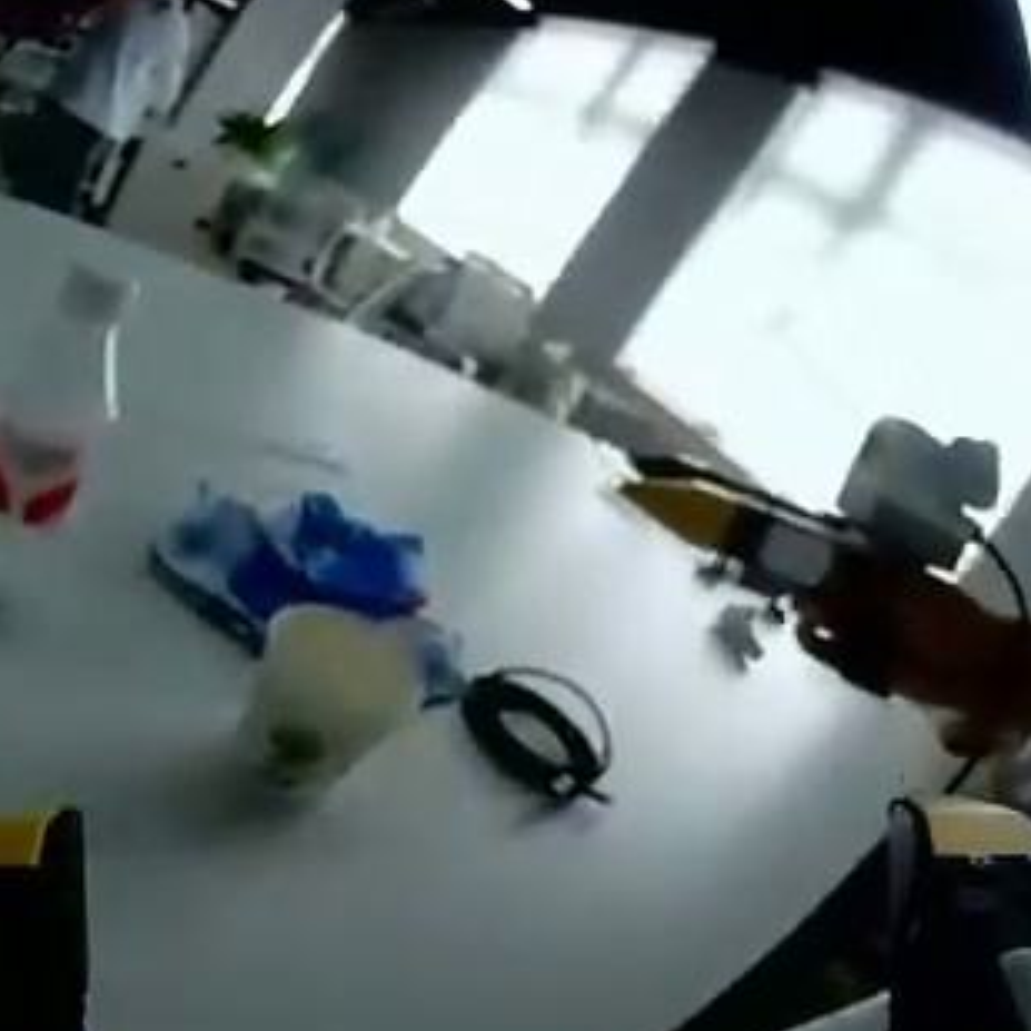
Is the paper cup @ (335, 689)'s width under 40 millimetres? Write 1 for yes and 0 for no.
0
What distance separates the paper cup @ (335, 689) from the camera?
29.0 centimetres.
